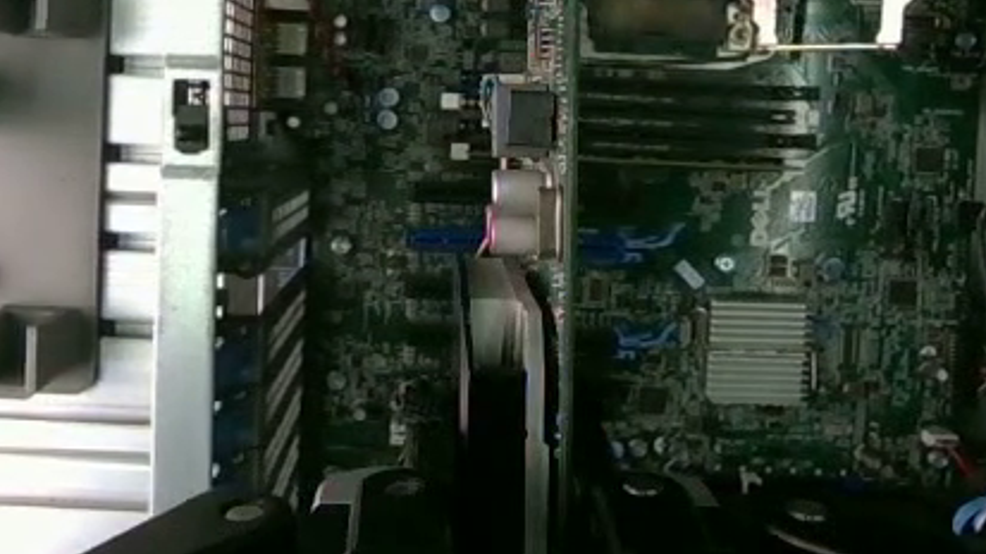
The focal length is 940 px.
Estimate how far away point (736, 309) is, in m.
0.401
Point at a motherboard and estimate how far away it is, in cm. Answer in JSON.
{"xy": [753, 278], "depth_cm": 40.5}
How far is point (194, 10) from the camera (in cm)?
25.1
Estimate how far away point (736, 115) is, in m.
0.400
